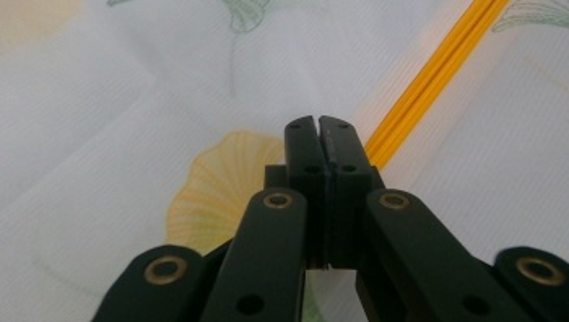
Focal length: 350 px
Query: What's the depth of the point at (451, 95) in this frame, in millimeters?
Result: 119 mm.
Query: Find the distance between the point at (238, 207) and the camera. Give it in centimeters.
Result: 11.0 cm.
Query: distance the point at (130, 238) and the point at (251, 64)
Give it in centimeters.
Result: 6.8 cm.
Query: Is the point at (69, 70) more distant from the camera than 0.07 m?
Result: Yes.
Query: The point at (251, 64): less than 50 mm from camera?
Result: No.
